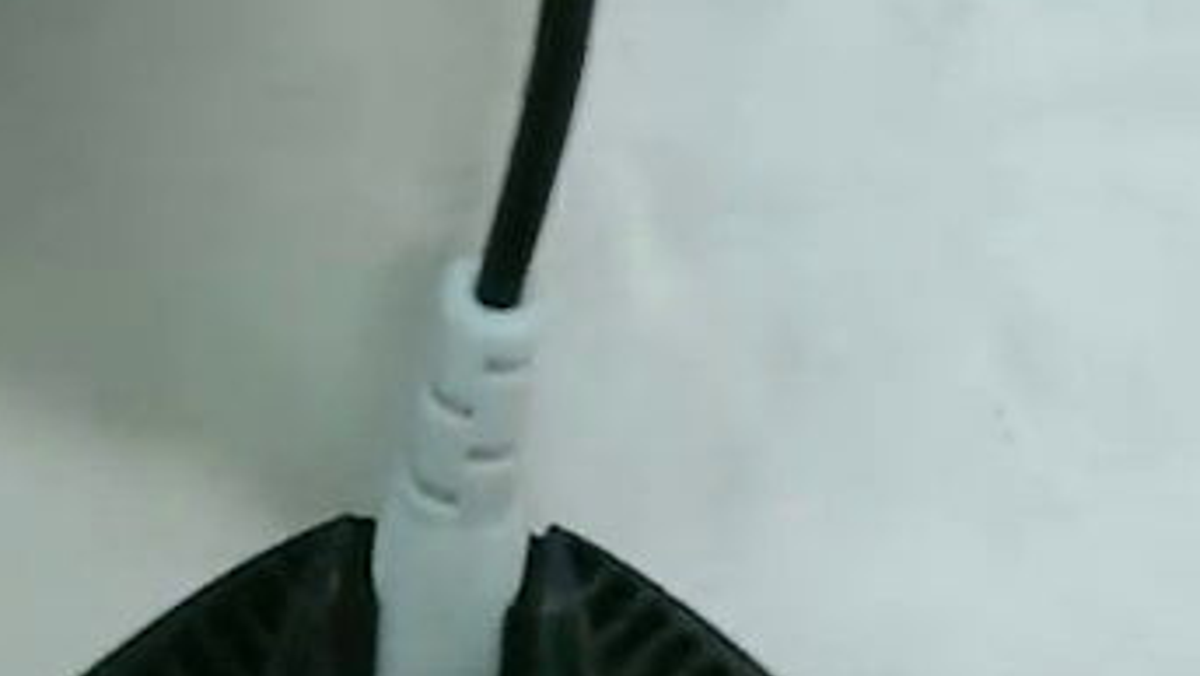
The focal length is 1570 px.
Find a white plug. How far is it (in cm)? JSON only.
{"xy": [449, 537], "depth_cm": 12.4}
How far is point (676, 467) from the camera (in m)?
0.130
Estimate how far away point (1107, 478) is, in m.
0.128
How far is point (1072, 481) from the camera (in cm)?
12.9
